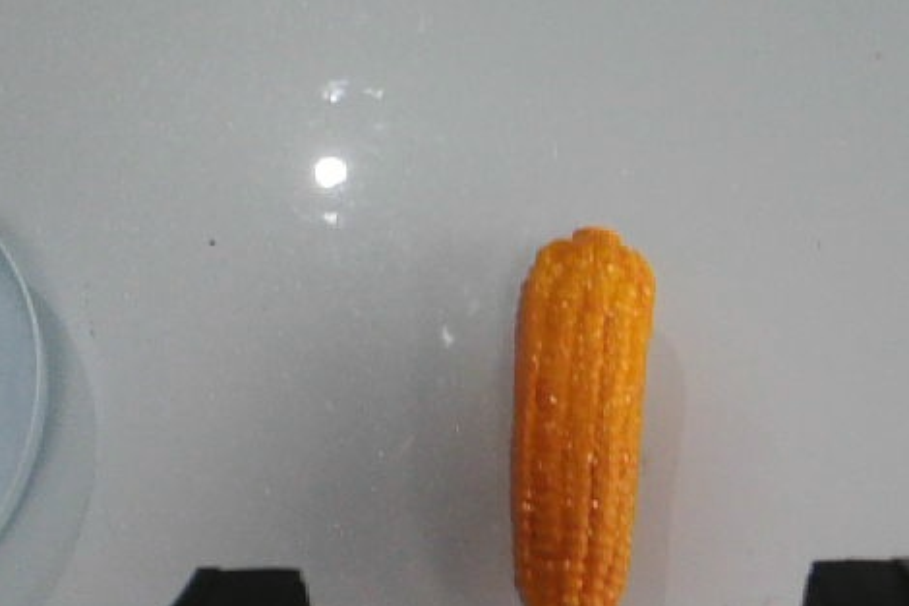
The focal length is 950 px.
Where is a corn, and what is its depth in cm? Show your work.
Location: (586, 295)
Edges: (514, 438), (639, 450)
Apparent span = √((639 − 514)² + (450 − 438)²) = 126 px
Real span ≈ 4.1 cm
Distance = focal length × real span ÷ apparent span = 950 × 4.1 ÷ 126 = 30.9 cm
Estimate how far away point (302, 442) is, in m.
0.344
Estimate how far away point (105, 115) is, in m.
0.386
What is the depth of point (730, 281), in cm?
35.6
